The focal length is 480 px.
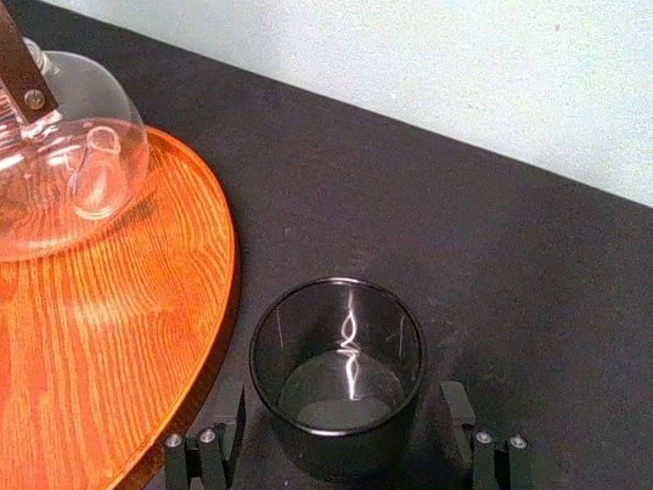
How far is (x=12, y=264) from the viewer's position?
0.294m

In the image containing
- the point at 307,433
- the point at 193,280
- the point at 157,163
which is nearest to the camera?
the point at 307,433

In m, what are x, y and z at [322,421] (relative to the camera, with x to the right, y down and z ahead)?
(-0.002, 0.081, 0.218)

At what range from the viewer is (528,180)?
319 mm

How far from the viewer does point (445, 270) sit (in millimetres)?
274

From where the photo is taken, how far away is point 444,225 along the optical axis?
0.298m

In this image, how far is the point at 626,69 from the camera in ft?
0.860

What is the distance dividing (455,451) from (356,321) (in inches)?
3.21

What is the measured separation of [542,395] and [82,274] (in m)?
0.263

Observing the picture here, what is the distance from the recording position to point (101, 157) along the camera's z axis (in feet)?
0.830

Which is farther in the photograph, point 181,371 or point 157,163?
point 157,163

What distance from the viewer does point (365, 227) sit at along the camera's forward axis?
300 mm

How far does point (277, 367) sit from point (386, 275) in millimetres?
90

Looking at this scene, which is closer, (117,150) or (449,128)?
(117,150)

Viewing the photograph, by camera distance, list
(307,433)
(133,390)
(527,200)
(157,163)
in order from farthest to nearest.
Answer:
(157,163)
(527,200)
(133,390)
(307,433)

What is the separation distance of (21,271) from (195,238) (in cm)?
10.7

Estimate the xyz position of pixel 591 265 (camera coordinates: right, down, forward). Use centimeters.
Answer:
(15.0, 1.2, 27.0)

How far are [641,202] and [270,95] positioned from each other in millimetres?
290

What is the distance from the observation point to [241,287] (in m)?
0.276

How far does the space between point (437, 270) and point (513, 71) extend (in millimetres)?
137

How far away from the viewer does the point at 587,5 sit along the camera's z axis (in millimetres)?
254

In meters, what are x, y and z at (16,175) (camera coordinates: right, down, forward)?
(-0.161, -0.036, 0.246)
